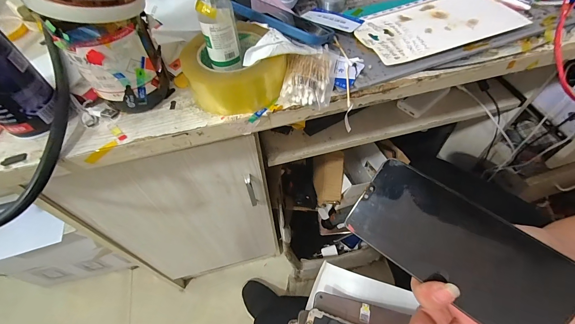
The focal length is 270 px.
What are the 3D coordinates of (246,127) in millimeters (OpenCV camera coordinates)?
(-50, -42, 331)

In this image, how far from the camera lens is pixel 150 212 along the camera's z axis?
518mm

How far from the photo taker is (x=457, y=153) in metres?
0.830

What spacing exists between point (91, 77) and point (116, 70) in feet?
0.095

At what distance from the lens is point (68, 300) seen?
0.933m

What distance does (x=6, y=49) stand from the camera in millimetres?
265

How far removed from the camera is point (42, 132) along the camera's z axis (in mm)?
316

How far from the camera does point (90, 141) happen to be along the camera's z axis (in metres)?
0.307

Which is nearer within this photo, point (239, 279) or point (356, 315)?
point (356, 315)

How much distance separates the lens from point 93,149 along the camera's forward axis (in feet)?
0.989

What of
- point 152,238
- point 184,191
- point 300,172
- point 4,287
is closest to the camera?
point 184,191

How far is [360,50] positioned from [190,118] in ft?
0.801

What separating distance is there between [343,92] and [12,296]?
127.3cm

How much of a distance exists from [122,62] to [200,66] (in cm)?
7.6

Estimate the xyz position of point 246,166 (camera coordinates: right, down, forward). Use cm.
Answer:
(-7.4, 0.9, 49.0)

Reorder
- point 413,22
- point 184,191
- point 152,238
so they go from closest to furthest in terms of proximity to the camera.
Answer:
point 413,22, point 184,191, point 152,238

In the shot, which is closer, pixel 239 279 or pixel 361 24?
pixel 361 24

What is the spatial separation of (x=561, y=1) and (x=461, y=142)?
0.431 m

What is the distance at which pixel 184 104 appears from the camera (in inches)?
13.29

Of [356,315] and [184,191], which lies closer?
[356,315]

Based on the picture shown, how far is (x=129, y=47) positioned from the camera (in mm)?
273

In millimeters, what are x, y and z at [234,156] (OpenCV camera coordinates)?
(-88, -9, 452)

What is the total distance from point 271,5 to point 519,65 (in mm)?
363
